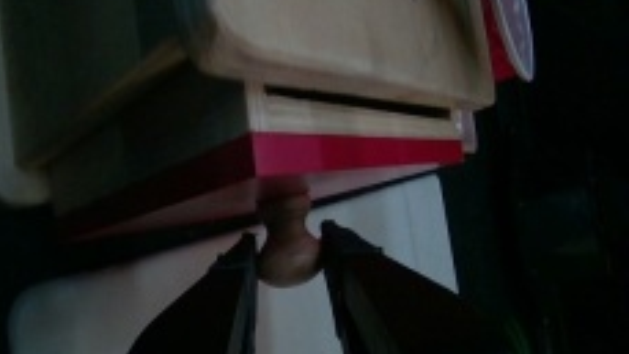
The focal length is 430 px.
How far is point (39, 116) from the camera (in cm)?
10.5
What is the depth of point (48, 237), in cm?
12.0
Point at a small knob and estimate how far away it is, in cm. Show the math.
Location: (289, 256)
Edge pixels: (265, 241), (319, 241)
Span in pixels = 319 − 265 = 54 px
True span ≈ 1.7 cm
Depth = focal length × true span / span in pixels = 430 × 1.7 / 54 = 13.5 cm
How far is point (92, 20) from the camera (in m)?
0.091
